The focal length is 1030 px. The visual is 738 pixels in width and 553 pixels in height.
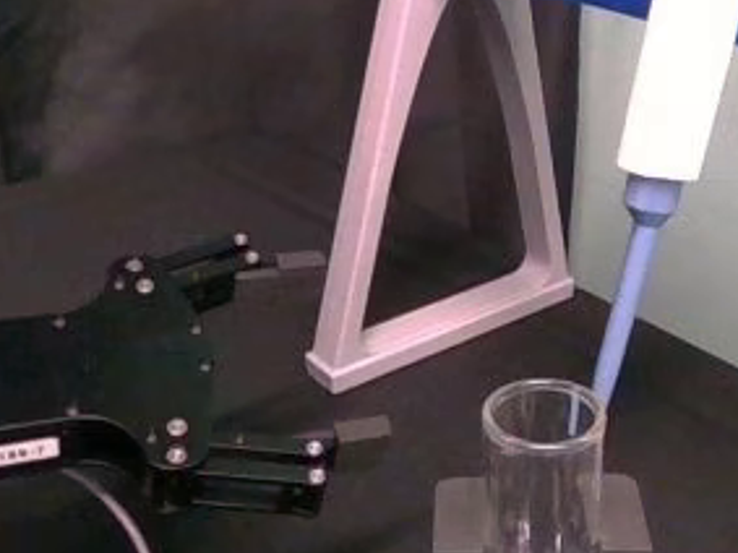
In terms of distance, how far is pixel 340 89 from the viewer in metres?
0.827

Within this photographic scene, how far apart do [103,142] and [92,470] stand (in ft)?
1.253

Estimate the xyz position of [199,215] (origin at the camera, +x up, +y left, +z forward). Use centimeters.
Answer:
(4.1, 11.0, 68.8)

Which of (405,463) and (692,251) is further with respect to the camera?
(692,251)

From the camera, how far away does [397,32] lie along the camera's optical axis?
1.478ft

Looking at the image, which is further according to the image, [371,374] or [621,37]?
[621,37]

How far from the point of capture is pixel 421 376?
1.720 ft

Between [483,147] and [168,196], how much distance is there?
0.317 metres

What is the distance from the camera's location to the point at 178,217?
0.685 meters

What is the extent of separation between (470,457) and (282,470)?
16.3 centimetres

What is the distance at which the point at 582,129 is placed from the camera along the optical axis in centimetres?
94.0

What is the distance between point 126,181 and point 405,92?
33.0 cm

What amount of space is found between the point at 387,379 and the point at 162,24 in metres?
0.367

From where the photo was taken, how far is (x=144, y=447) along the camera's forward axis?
314 mm

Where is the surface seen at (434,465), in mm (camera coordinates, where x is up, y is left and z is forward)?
(-83, -30, 465)

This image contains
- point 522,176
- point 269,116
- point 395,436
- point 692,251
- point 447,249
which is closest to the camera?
point 395,436

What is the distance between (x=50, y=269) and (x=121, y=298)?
0.299 meters

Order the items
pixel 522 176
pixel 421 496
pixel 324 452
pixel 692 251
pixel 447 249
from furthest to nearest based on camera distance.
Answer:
pixel 692 251, pixel 447 249, pixel 522 176, pixel 421 496, pixel 324 452

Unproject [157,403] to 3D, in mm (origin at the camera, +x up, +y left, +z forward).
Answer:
(-38, 64, 326)

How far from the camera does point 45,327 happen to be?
1.110ft

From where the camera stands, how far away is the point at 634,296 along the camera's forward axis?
348mm

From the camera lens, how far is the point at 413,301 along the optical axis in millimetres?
594

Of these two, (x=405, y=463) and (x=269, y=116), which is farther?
(x=269, y=116)
